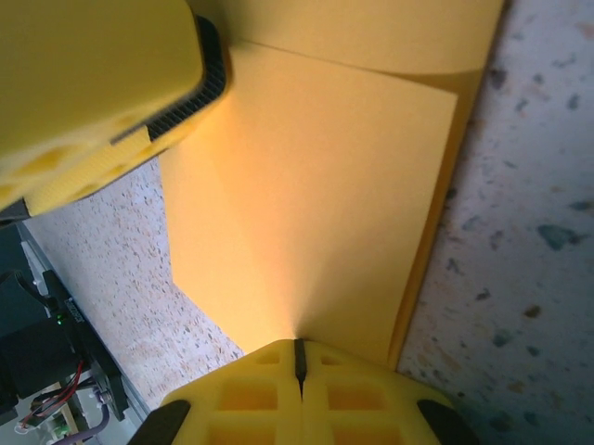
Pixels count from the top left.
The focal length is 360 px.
gripper-frame offset to the paper located at (300, 189) (cm; use signs: + is right and down and forward) = (0, -5, 0)
